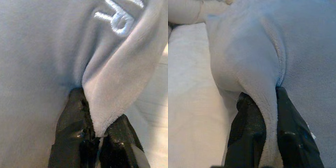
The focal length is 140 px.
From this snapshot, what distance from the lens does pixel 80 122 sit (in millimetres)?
62

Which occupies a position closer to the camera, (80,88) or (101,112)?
(101,112)

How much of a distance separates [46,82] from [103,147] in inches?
1.94

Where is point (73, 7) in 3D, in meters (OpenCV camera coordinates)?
(-0.006, -0.042, 0.077)

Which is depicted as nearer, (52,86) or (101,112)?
(101,112)

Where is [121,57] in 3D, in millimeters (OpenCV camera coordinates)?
(18, -13, 70)

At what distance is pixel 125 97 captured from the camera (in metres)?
0.068

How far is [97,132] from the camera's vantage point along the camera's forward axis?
6.3 centimetres

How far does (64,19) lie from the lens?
0.078 metres

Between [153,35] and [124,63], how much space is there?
25mm

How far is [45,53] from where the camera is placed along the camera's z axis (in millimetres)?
83

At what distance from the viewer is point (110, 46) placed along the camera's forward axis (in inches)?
2.99

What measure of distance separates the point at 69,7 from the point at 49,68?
0.119 feet

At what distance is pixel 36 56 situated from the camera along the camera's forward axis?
0.271 ft

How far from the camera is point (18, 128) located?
0.261 feet

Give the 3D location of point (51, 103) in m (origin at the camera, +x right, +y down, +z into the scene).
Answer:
(-0.021, 0.012, 0.088)

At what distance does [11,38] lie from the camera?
0.262 feet

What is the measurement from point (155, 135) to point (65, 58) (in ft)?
0.518

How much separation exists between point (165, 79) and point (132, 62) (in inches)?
7.73

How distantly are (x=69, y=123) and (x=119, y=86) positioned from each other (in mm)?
30
